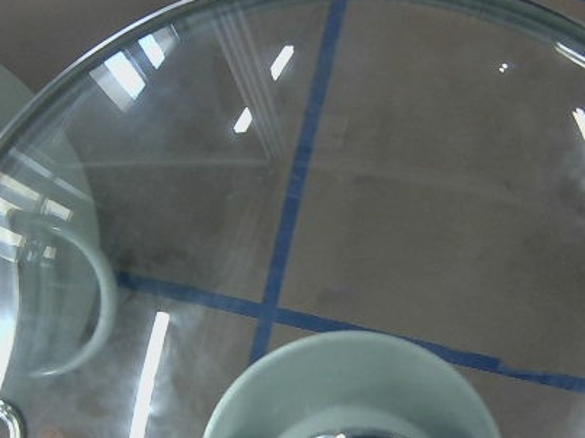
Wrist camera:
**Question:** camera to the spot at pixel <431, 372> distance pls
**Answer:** roughly 155 mm

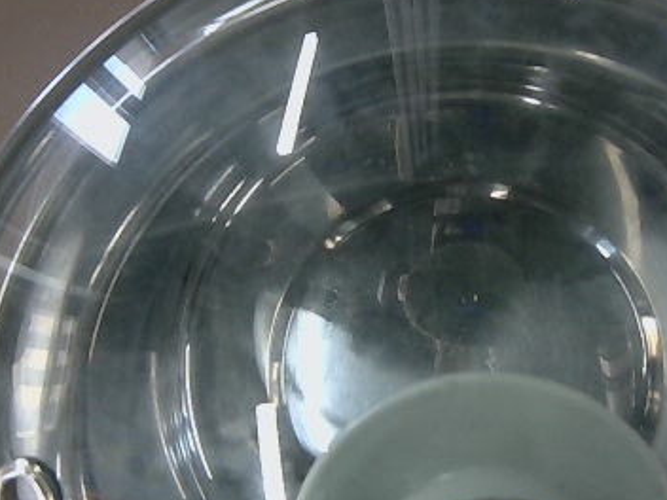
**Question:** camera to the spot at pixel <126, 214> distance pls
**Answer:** roughly 221 mm

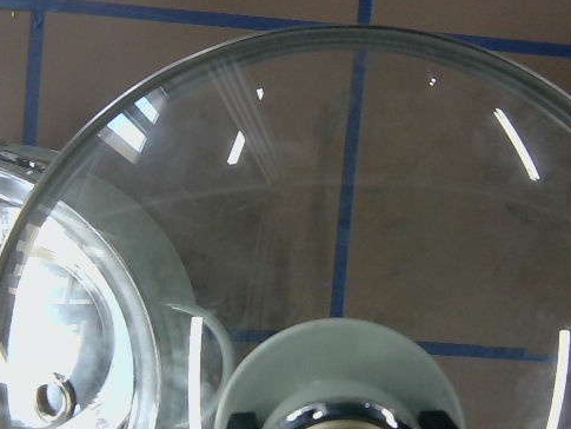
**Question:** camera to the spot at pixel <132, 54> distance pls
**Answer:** roughly 417 mm

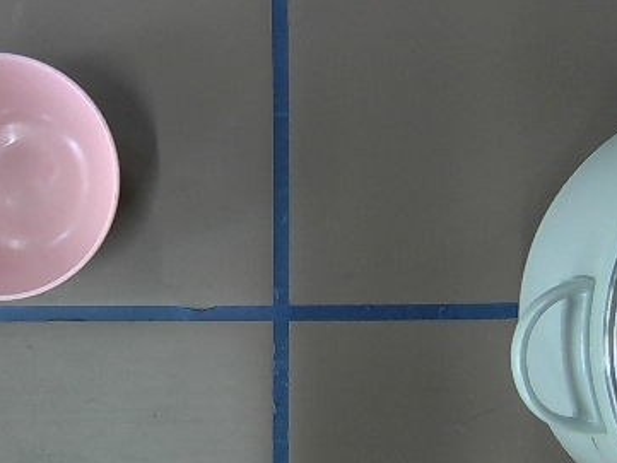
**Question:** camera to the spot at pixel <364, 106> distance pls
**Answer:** roughly 491 mm

